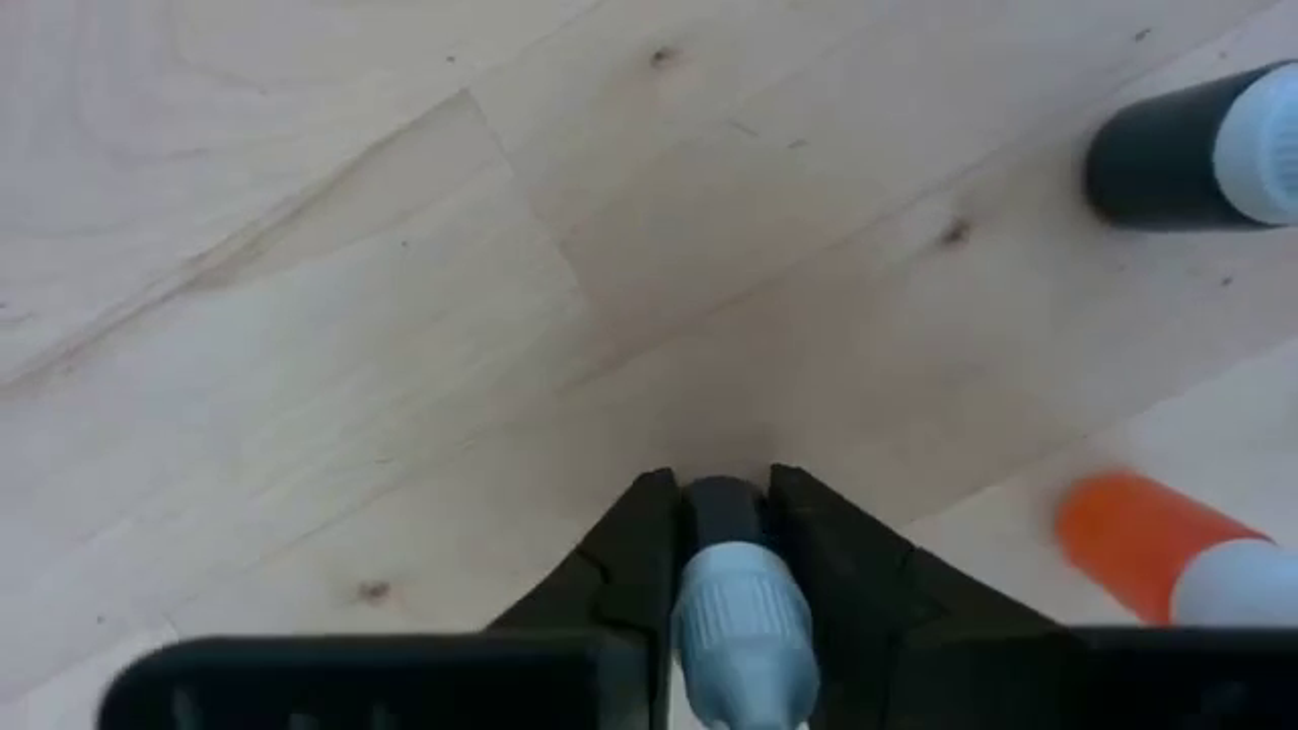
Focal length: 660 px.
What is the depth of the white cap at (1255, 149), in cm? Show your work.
True size ≈ 1.5 cm
Edge pixels: (1255, 84), (1255, 220)
Apparent size = 220 - 84 = 136 px
Distance from the camera = focal length * true size / apparent size = 660 * 1.5 / 136 = 7.3 cm
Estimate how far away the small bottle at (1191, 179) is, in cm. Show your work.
True size ≈ 1.7 cm
Edge pixels: (1191, 88), (1191, 230)
Apparent size = 230 - 88 = 142 px
Distance from the camera = focal length * true size / apparent size = 660 * 1.7 / 142 = 7.9 cm
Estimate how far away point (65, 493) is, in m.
0.106
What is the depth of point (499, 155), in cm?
9.3
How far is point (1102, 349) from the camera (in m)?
0.097
